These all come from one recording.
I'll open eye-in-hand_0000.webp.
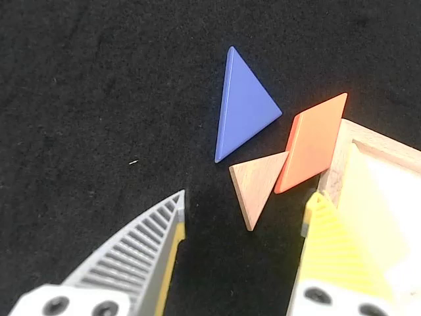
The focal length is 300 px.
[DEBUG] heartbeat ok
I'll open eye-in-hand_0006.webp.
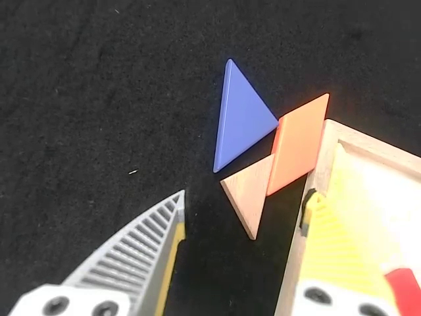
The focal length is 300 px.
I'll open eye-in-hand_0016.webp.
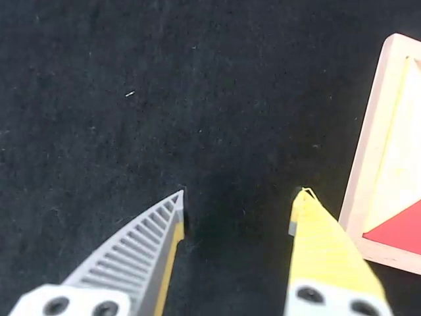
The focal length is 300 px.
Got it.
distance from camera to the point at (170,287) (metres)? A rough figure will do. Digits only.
0.15

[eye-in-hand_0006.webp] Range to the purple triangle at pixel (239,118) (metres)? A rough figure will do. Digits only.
0.16

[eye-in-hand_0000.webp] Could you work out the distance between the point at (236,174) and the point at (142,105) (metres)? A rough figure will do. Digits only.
0.06

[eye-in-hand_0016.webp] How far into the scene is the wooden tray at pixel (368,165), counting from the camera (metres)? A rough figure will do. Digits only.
0.16

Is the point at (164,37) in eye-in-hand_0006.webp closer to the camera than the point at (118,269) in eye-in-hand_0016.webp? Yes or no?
no

